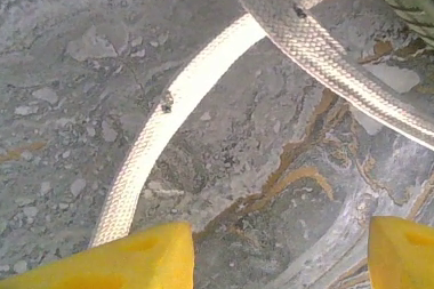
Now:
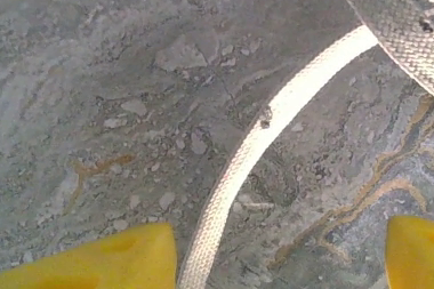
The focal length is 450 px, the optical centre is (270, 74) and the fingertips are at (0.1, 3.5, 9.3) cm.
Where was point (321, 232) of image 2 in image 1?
[231, 218]
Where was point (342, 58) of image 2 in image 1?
[237, 47]
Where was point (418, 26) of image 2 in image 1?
[293, 12]
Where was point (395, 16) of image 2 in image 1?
[273, 3]
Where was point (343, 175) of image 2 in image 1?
[251, 163]
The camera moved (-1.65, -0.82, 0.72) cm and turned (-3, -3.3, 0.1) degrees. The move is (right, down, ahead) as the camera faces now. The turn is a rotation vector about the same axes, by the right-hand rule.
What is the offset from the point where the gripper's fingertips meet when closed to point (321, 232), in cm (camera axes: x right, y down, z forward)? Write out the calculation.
Match in image 1: (231, 218)
Lens distortion: small
Without the rotation = (231, 218) rotated by (3, 3.3, -0.1) degrees = (258, 192)
Shift in x = 258 - 321 = -63 px
Pixels from centre = 258 - 270 = -12 px
Depth = (focal length * move right - pixels from centre * move ahead) / shift = (450 * (-1.65) - (-12) * 0.72) / (-63) = (-742.5 - (-8.64)) / (-63) = -733.86 / (-63) = 11.6 cm
Right of the camera = (x - centre x) * depth / focal length = (321 - 270) * 11.6 / 450 = 1.3 cm
Down from the camera = (y - centre y) * depth / focal length = (232 - 74) * 11.6 / 450 = 4.1 cm
Offset = (right, down, depth) - fingertips = (1.3, 4.1, 11.6) - (0.1, 3.5, 9.3) = (1.2, 0.6, 2.3) cm
Between the fingers? no
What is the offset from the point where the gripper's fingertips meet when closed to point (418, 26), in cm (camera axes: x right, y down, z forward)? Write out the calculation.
Match in image 1: (293, 12)
Lens distortion: small
Without the rotation = (293, 12) rotated by (3, 3.3, -0.1) degrees = (319, -13)
Shift in x = 319 - 418 = -99 px
Pixels from centre = 319 - 270 = 49 px
Depth = (focal length * move right - pixels from centre * move ahead) / shift = (450 * (-1.65) - 49 * 0.72) / (-99) = (-742.5 - 35.28) / (-99) = -777.78 / (-99) = 7.9 cm
Right of the camera = (x - centre x) * depth / focal length = (418 - 270) * 7.9 / 450 = 2.6 cm
Down from the camera = (y - centre y) * depth / focal length = (26 - 74) * 7.9 / 450 = -0.8 cm
Offset = (right, down, depth) - fingertips = (2.6, -0.8, 7.9) - (0.1, 3.5, 9.3) = (2.5, -4.3, -1.4) cm
Between the fingers? no
